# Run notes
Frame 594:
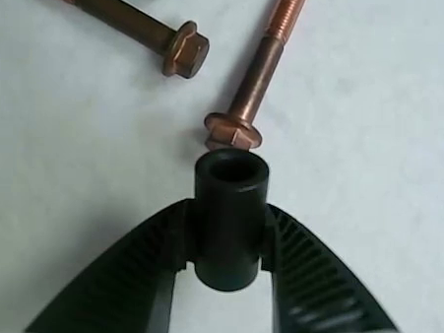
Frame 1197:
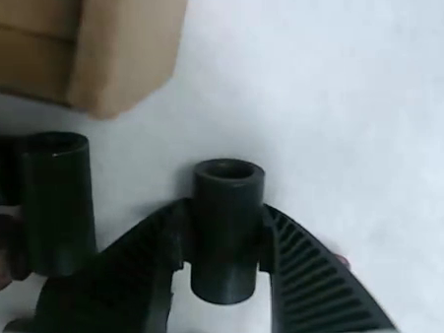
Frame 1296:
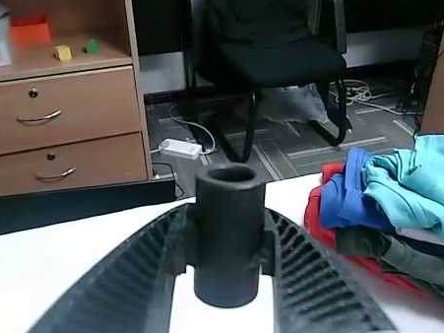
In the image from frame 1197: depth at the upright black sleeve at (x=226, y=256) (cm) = 12.5
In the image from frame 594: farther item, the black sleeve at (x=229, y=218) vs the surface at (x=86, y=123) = surface at (x=86, y=123)
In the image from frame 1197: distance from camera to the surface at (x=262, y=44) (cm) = 12.0
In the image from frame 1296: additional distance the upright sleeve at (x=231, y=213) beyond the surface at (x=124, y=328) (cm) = 3.2
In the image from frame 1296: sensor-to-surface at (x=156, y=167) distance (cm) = 183.4
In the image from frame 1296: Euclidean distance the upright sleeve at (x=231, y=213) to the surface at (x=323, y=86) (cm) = 220.0
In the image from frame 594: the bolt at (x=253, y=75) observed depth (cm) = 16.2
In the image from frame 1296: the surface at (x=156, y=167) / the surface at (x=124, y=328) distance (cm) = 176.5
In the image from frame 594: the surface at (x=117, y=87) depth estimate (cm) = 16.4
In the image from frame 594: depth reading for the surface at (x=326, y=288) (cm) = 9.6
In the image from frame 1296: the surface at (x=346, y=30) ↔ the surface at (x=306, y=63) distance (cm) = 67.8
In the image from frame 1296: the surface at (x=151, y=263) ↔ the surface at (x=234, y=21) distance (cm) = 183.8
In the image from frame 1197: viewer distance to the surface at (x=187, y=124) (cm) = 13.0
